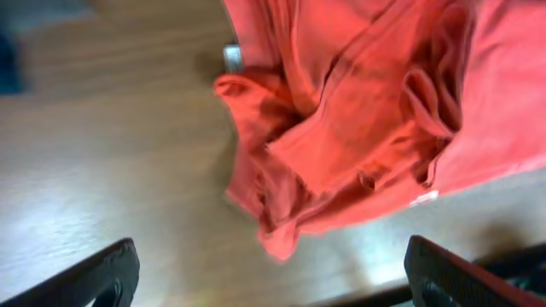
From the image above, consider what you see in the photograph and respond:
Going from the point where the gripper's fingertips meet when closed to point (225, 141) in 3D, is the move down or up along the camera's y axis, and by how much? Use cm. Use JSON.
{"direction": "up", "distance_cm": 4.4}

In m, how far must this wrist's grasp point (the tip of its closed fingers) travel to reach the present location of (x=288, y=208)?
0.134

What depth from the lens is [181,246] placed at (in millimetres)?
267

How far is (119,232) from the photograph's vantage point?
0.805ft

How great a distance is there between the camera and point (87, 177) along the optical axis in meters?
0.218

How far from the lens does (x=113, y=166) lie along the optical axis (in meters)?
0.219

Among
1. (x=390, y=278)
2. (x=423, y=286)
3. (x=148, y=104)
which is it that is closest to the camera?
(x=423, y=286)

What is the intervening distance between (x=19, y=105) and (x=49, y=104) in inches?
0.69

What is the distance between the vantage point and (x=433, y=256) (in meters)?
0.080

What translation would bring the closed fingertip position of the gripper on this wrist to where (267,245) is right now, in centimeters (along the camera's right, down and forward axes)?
(-0.4, 4.4, 14.0)

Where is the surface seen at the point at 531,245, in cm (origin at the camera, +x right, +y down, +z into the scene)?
(38.0, 13.5, 40.5)

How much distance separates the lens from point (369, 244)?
325 mm

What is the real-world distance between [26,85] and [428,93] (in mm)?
288

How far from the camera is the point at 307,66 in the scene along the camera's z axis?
0.199m

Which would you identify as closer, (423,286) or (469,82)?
(423,286)

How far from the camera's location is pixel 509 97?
26.0 cm

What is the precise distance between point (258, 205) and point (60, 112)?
0.544ft

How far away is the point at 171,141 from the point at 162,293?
17.4cm

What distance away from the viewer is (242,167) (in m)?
0.239

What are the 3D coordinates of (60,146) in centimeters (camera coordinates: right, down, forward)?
(-15.8, -0.6, 20.3)

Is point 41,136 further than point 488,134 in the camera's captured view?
No

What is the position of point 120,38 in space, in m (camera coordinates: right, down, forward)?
(-0.102, -0.077, 0.183)

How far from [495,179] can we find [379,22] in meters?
0.254

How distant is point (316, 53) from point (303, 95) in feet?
0.106

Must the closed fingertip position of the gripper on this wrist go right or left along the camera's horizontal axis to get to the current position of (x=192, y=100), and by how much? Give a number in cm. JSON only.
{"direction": "left", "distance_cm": 6.1}

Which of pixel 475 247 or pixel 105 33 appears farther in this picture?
pixel 475 247

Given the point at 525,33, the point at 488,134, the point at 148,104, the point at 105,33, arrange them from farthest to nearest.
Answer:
1. the point at 488,134
2. the point at 525,33
3. the point at 148,104
4. the point at 105,33
